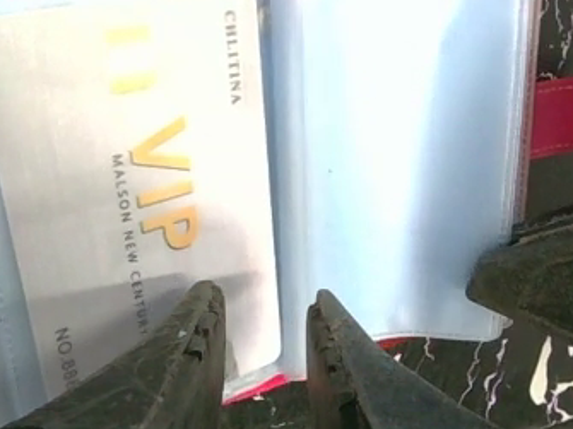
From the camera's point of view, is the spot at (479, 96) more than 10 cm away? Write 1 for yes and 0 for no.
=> 1
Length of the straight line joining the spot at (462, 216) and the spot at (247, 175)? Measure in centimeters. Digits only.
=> 5.8
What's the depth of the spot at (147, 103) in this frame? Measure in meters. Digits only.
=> 0.133
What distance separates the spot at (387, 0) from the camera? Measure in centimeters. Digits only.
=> 15.5
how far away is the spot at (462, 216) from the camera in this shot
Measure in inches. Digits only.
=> 7.0
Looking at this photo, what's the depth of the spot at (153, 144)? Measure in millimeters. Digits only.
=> 136
